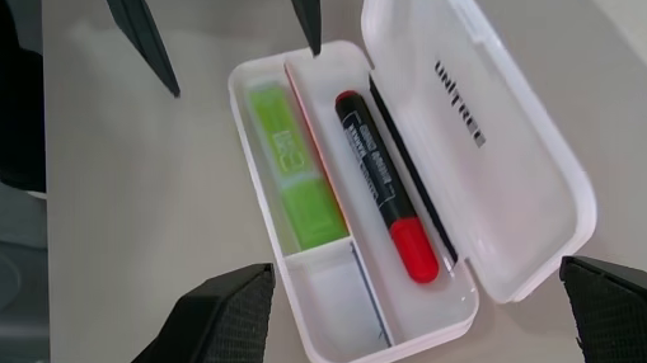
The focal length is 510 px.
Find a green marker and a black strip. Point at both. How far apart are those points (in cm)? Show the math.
Green marker: pixel (309, 201), depth ≈ 26.5 cm
Black strip: pixel (374, 89), depth ≈ 30.7 cm
Gap across the image ≈ 7.8 cm
Depth gap = 30.7 - 26.5 = 4.2 cm
Straight-line distance = √(gap across the image² + depth gap²) = √(7.8² + 4.2²) = 8.9 cm
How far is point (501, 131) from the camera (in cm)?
20.9
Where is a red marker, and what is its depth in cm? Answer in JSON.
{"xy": [407, 232], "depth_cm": 25.6}
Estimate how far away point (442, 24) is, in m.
0.231
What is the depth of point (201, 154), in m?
0.300
